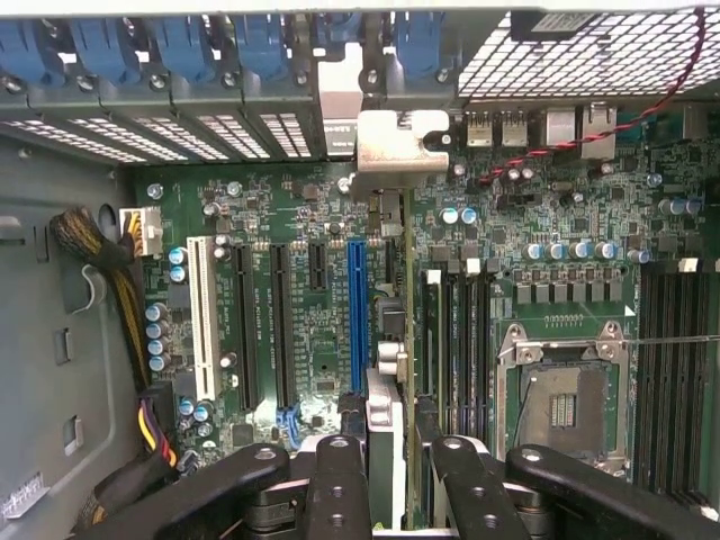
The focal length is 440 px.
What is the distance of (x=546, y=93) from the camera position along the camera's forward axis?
19.5 centimetres

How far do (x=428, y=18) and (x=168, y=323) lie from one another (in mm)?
197

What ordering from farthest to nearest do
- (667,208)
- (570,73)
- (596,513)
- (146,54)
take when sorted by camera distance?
1. (667,208)
2. (570,73)
3. (146,54)
4. (596,513)

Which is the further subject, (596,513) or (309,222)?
(309,222)

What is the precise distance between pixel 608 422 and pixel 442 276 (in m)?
0.13

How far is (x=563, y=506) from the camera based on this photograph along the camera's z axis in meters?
0.09

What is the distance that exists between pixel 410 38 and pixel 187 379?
201 millimetres

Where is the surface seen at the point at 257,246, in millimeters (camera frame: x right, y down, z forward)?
(-54, -15, 237)

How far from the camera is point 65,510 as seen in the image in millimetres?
178

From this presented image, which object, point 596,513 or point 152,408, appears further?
point 152,408

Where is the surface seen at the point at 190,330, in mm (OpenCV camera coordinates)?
(-91, 30, 240)

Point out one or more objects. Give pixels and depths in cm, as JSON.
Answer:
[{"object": "gpu", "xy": [388, 449], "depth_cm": 12.6}, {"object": "bare processor socket", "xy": [561, 393], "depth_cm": 24.9}, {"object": "blue slot clips", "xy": [179, 45], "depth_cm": 11.1}]

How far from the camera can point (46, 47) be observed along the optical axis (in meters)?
0.11

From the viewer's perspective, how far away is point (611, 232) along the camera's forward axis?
0.800 feet

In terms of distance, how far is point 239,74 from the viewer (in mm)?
125

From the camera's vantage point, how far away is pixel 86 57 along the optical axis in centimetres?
11.2

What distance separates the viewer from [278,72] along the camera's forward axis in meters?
0.12

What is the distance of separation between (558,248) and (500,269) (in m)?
0.03
